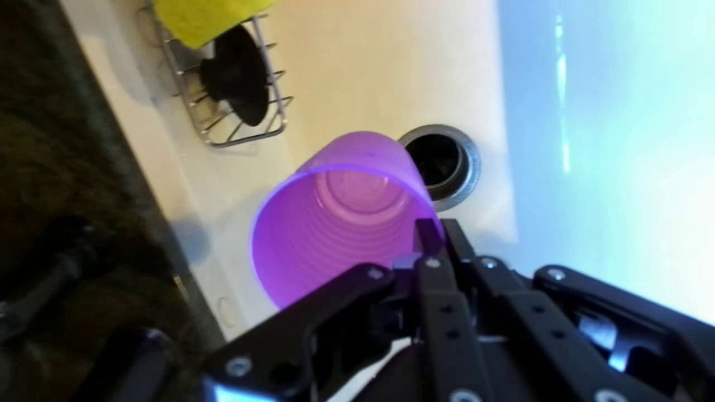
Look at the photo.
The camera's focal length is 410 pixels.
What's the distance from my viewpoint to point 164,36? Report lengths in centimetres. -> 29.4
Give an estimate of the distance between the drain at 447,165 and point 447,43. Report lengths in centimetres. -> 14.3
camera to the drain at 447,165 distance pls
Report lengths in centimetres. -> 50.6
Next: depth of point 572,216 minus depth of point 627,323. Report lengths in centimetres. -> 40.3
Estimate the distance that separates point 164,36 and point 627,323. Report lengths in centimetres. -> 31.9
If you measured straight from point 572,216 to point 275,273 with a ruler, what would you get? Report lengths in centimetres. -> 44.5
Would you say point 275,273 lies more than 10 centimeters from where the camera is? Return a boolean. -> True
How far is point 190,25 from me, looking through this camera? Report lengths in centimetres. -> 27.5
